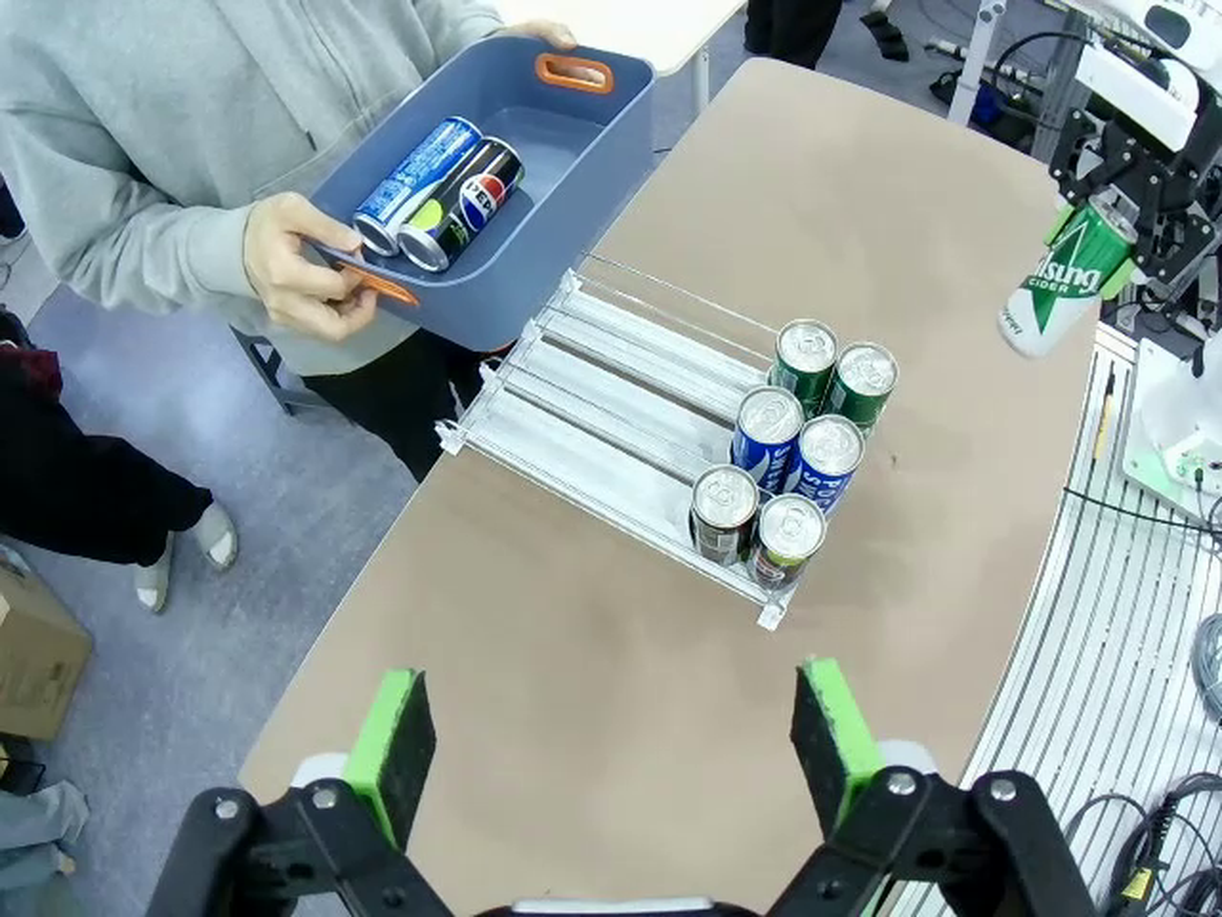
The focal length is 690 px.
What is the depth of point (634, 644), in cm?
60.5
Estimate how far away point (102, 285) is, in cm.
46.6
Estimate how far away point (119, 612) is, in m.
1.594
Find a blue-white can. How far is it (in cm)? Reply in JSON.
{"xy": [405, 190], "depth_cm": 50.4}
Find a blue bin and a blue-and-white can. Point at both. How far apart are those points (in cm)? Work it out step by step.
Blue bin: at (592, 170), depth: about 48.7 cm
Blue-and-white can: at (770, 415), depth: about 52.4 cm
Gap in the image plane: about 22.9 cm
Depth gap = 52.4 - 48.7 = 3.7 cm
Total distance = sqrt(gap in the image plane^2 + depth gap^2) = sqrt(22.9^2 + 3.7^2) = 23.2 cm
